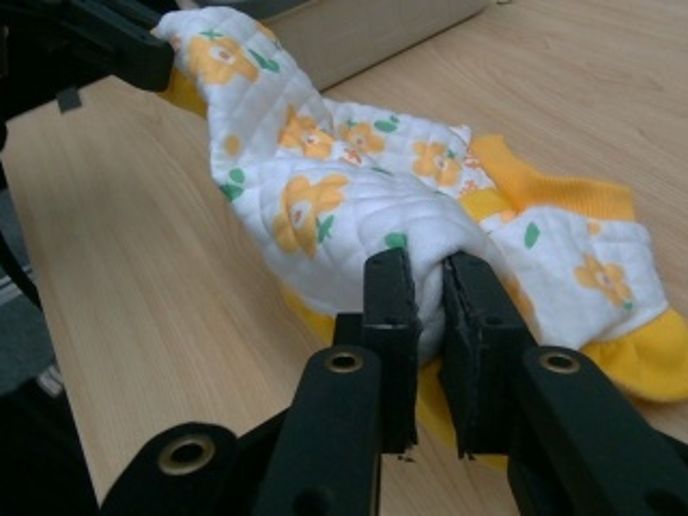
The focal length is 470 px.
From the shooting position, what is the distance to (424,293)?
0.331 feet

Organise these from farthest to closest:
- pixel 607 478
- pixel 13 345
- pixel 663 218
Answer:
pixel 13 345
pixel 663 218
pixel 607 478

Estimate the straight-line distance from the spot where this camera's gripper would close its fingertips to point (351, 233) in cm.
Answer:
2.7

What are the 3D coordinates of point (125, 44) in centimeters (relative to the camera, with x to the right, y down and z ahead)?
(-8.8, -8.7, 19.5)

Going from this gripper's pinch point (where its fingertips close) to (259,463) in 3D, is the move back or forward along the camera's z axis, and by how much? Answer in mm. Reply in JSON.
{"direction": "back", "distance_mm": 46}

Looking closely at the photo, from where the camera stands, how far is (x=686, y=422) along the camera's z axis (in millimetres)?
173

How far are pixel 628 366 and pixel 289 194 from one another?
0.480 feet

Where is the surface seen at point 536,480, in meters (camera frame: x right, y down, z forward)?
(0.029, 0.033, 0.068)

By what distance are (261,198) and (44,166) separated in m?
0.332

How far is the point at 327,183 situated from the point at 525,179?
0.130 m

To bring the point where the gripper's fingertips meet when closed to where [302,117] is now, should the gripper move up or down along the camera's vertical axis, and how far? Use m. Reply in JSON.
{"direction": "up", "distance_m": 0.064}

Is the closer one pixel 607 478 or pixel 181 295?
pixel 607 478

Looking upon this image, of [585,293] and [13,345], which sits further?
[13,345]

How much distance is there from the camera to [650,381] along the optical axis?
0.571 feet

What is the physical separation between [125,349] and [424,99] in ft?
0.873

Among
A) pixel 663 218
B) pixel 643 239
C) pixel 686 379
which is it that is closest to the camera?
pixel 686 379

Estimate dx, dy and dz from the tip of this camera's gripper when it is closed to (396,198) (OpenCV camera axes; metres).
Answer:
(-0.002, -0.024, 0.026)

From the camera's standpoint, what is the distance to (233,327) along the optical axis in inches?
9.91

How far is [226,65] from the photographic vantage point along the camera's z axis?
182mm

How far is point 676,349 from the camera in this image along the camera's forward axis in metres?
0.176

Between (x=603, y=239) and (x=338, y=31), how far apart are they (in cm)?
26.3

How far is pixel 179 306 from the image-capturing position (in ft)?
0.887

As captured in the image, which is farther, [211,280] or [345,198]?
[211,280]

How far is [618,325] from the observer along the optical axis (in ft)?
0.581

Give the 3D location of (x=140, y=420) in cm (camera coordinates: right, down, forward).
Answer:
(-9.5, 7.6, 22.8)

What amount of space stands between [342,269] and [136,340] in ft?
0.567

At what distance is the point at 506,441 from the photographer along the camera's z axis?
80mm
